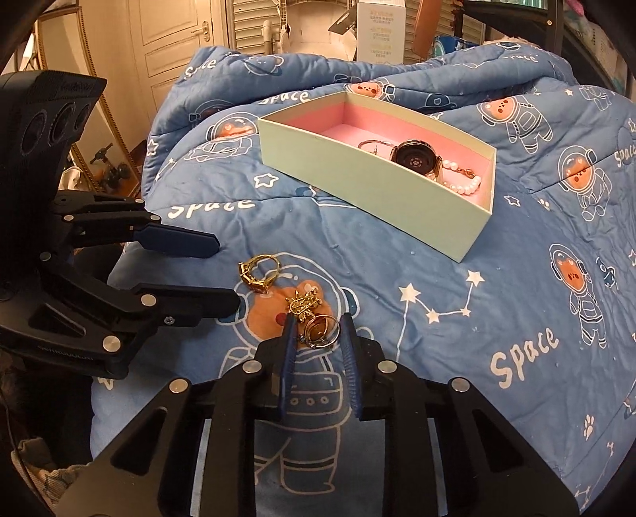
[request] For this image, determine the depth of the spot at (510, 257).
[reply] The spot at (510, 257) sits about 15.5 centimeters away.
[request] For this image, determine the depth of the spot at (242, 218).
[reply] The spot at (242, 218) sits about 17.6 centimeters away.
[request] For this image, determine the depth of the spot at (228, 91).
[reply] The spot at (228, 91) sits about 27.5 centimeters away.
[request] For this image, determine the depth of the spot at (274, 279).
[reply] The spot at (274, 279) sits about 14.2 centimeters away.
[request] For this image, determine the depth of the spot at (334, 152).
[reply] The spot at (334, 152) sits about 16.6 centimeters away.
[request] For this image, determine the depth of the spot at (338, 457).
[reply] The spot at (338, 457) sits about 8.0 centimeters away.
